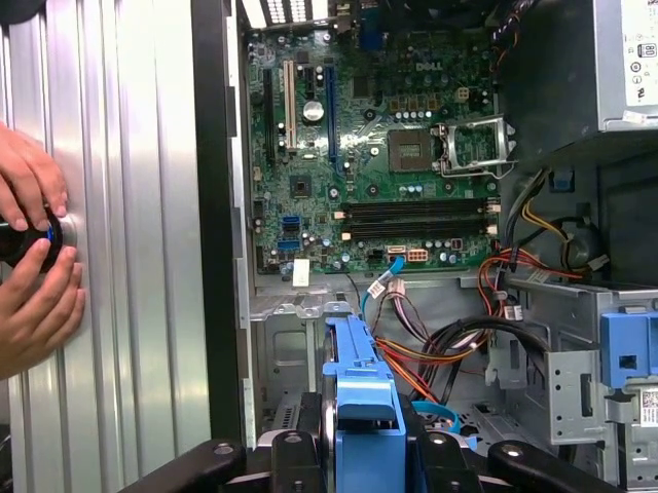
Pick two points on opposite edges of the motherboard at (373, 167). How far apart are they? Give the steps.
Real span ≈ 23.1 cm
Edge pixels: (371, 35), (376, 270)
Apparent span = √((376 - 371)² + (270 - 35)²) = 235 px
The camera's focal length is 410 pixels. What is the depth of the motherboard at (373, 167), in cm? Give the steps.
Depth = focal length · real span / apparent span = 410 · 23.1 / 235 = 40.3 cm
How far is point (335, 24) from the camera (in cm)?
39.5
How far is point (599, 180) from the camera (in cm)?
40.8
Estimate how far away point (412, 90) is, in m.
0.402
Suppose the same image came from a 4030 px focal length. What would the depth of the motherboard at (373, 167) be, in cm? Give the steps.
Depth = focal length · real span / apparent span = 4030 · 23.1 / 235 = 396.1 cm
